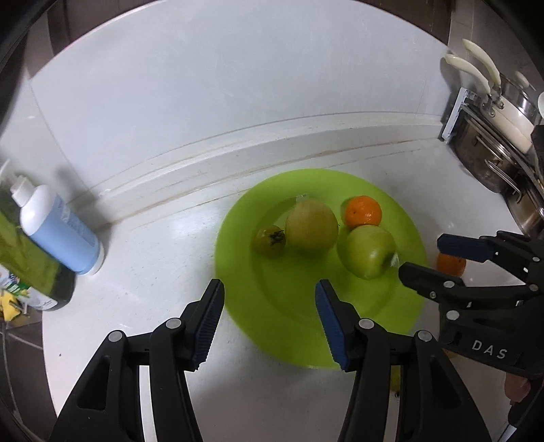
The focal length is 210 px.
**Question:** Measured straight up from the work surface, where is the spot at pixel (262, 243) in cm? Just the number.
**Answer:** 2.7

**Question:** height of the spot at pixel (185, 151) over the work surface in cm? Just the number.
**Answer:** 5.5

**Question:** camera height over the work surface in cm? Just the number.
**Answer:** 19.0

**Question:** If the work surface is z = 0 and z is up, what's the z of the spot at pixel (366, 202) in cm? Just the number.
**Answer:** 4.1

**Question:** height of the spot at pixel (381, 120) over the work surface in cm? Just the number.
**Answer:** 4.9

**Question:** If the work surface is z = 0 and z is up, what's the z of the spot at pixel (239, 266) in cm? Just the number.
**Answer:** 1.7

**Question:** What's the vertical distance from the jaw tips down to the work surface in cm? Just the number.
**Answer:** 6.2

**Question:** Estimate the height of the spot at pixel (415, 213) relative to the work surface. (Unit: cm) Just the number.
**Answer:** 0.0

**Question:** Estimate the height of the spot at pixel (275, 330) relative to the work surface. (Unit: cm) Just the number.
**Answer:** 1.6

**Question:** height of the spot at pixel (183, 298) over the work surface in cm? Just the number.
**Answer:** 0.0

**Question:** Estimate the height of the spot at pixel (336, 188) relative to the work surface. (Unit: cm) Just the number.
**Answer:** 1.6

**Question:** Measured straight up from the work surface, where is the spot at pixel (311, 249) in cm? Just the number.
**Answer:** 1.9

